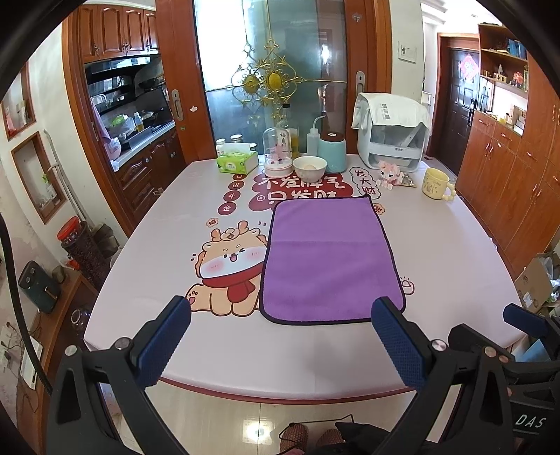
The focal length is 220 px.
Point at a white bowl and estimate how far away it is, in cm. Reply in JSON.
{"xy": [310, 168], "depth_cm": 69.2}
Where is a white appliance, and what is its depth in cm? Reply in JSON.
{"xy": [391, 125], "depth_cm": 59.2}
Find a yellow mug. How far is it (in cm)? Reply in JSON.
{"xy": [436, 180], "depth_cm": 55.5}
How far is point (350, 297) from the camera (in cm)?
38.6
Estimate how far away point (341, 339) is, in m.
0.33
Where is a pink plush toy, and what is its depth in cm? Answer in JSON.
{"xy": [391, 176], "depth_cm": 62.8}
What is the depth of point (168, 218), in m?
0.62
